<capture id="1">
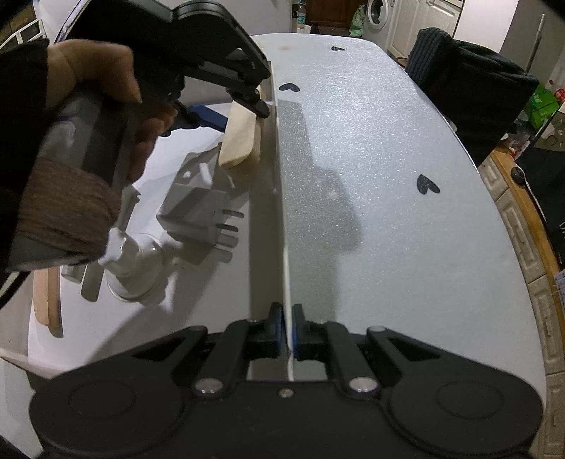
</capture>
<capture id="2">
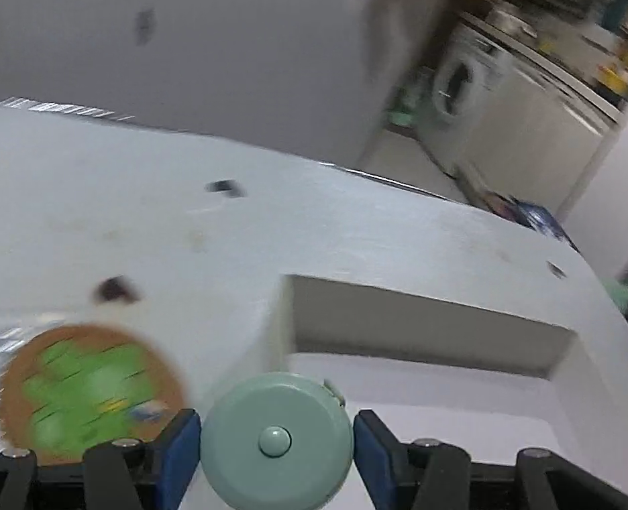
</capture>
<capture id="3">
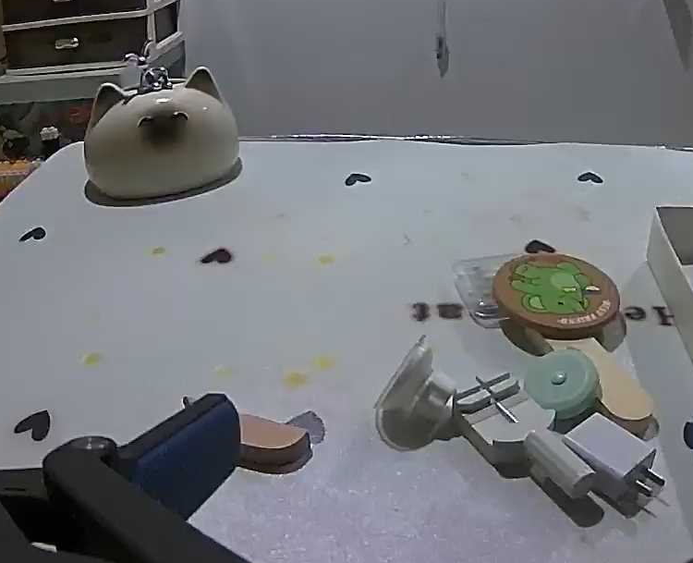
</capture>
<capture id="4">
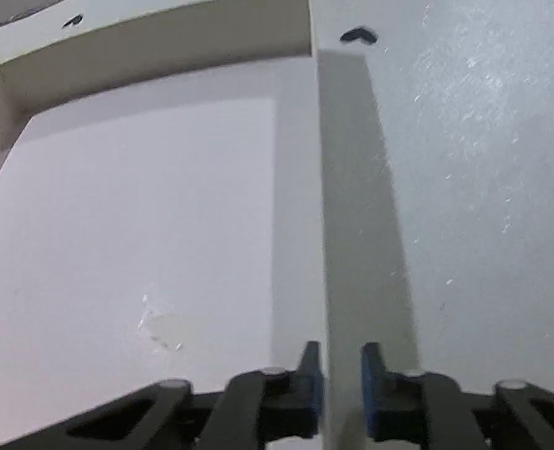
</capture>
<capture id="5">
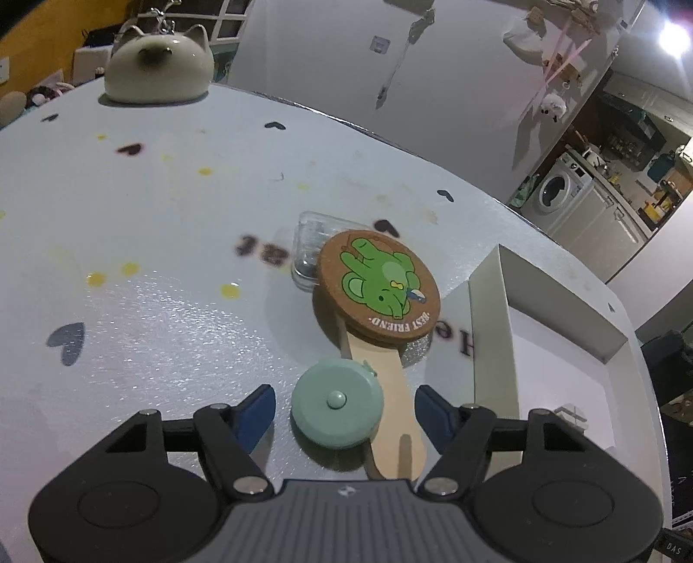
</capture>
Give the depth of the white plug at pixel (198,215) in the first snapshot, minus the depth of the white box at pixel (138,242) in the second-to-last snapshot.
-6.0 cm
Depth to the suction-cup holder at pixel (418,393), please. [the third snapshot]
41.3 cm
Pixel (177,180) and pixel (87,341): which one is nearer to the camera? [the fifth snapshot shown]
pixel (87,341)
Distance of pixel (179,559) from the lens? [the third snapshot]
7.1 cm
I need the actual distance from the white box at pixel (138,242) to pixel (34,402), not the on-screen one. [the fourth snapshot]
9.8 cm
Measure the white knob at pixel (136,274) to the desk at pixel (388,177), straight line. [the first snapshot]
22.6 cm
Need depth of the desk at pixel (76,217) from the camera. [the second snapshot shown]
34.3 cm
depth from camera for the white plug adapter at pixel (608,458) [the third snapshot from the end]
35.6 cm
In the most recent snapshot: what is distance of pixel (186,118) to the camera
31.8 cm
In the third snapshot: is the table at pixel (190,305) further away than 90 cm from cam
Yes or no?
no
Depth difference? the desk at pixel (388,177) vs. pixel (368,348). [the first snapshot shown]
14.8 cm
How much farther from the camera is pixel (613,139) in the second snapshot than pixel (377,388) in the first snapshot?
159.5 cm
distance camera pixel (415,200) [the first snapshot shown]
21.5 cm
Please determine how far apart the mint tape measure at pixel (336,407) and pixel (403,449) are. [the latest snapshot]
4.6 cm
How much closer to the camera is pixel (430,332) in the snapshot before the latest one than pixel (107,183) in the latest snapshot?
3.9 cm
